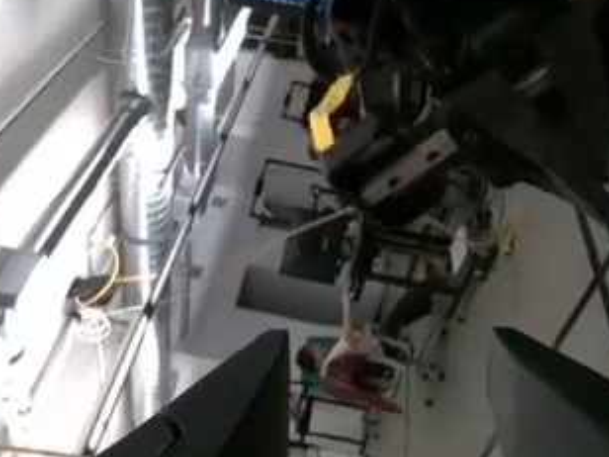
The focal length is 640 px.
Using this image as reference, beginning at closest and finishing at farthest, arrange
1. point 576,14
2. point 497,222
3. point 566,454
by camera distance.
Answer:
1. point 566,454
2. point 576,14
3. point 497,222

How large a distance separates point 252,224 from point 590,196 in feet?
15.73

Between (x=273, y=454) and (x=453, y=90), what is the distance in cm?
18.3

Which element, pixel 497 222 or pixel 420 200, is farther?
pixel 497 222

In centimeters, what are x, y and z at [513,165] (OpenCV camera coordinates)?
(7.8, -2.4, 23.7)

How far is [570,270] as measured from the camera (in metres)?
3.22

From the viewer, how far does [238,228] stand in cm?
497.7

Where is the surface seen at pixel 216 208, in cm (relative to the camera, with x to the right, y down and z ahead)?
(-67.6, -15.1, 498.7)

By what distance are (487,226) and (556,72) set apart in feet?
14.91

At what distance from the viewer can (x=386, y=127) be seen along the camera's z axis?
25.6cm

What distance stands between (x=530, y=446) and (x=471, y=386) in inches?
173.98

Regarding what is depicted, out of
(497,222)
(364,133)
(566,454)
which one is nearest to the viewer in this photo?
(566,454)

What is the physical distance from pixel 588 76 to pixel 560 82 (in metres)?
0.01

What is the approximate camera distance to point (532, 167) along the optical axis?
9.00 inches

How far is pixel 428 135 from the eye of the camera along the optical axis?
253 mm

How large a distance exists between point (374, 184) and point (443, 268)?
4879mm

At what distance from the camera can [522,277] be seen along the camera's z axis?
381.7 centimetres

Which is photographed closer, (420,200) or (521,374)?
(521,374)

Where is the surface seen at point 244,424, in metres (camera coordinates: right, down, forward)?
(-0.007, 0.022, 0.073)

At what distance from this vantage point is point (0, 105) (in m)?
3.46

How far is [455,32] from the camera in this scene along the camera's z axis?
238 mm

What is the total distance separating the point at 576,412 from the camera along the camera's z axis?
73mm

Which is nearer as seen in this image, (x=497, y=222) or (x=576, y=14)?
(x=576, y=14)
